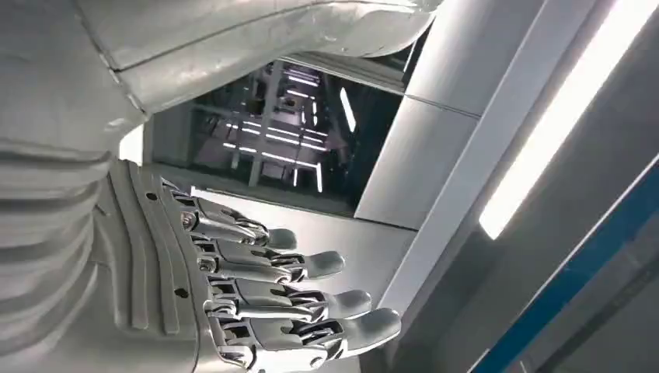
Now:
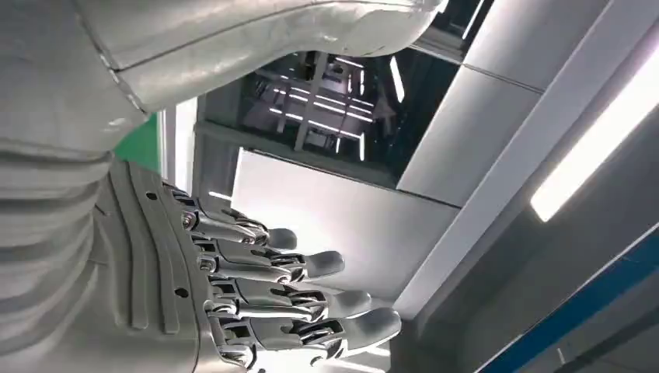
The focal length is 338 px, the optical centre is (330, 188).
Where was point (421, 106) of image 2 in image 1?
[372, 135]
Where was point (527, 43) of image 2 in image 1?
[462, 74]
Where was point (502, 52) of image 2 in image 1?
[441, 83]
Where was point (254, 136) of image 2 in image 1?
[206, 174]
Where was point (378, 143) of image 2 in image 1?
[334, 171]
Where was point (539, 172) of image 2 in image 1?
[486, 191]
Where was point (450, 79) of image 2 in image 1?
[395, 109]
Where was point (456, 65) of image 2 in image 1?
[400, 96]
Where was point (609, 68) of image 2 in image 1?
[534, 95]
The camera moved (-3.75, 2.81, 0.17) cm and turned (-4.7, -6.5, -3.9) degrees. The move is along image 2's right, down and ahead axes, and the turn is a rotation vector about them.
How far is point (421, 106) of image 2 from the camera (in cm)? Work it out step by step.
Same point in image 1: (372, 135)
Lens distortion: small
With the camera's turn undone = (372, 135) rotated by (4.7, 6.5, 3.9) degrees = (417, 109)
Shift in x = 417 − 421 = -4 px, too small to triangulate
Depth ≈ 255.4 cm
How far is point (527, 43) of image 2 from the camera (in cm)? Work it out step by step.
Same point in image 1: (462, 74)
Lens distortion: small
With the camera's turn undone = (462, 74) rotated by (4.7, 6.5, 3.9) degrees = (523, 46)
Shift in x = 523 − 527 = -4 px, too small to triangulate
Depth ≈ 221.0 cm
